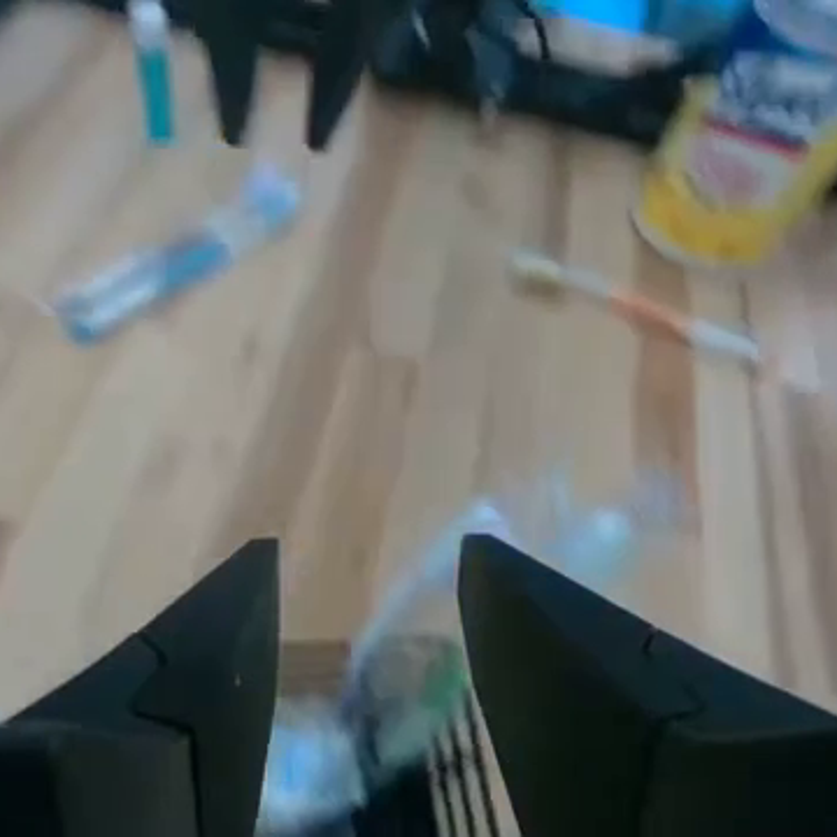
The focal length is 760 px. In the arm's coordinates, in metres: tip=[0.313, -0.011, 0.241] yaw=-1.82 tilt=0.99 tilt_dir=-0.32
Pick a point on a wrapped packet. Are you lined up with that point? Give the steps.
Wrapped packet: pixel (180, 252)
Where the gripper would land if lowered vertically: (268, 832)
Offset right in the picture ~ -0.072 m
Offset up in the picture ~ 0.334 m
Picture right, in the arm's axes = (cos(yaw), sin(yaw)) = (cos(-1.82), sin(-1.82)) = (-0.247, -0.969)
Picture up, in the arm's axes = (-sin(yaw), cos(yaw)) = (0.969, -0.247)
Move = offset right * picture right + offset up * picture up = -0.072 * (-0.247, -0.969) + 0.334 * (0.969, -0.247) = (0.341, -0.013) m
New position = tip + move = (0.313, -0.011) + (0.341, -0.013) = (0.654, -0.024) m
Length of the move = sqrt(0.341**2 + (-0.013)**2) = 0.341 m
Lined up (within 0.02 m)? 0.341 >= 0.02, so no
